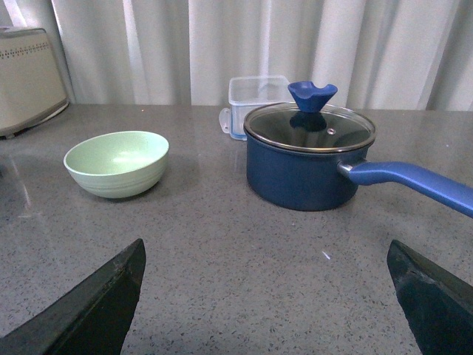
Question: left or right of the gripper, the green bowl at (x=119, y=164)?
Answer: Left.

Question: Tell me how much farther the gripper must advance to line up with the green bowl.
Answer: Approx. 12.9 inches.

